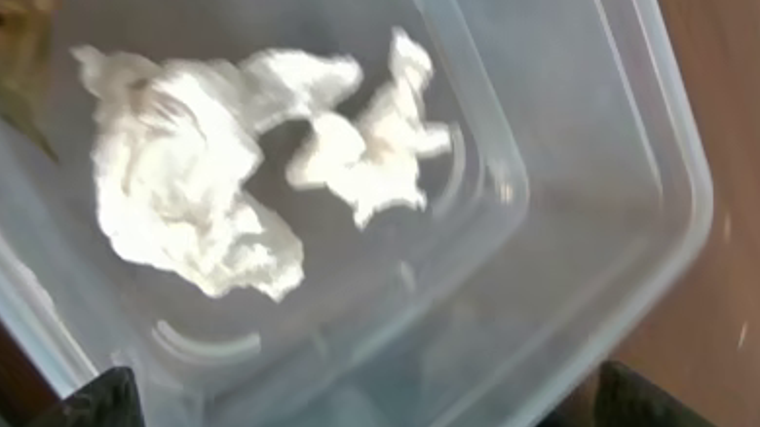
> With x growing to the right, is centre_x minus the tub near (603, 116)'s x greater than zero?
No.
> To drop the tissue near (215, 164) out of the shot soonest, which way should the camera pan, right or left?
Right.
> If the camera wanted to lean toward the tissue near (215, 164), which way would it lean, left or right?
Left.
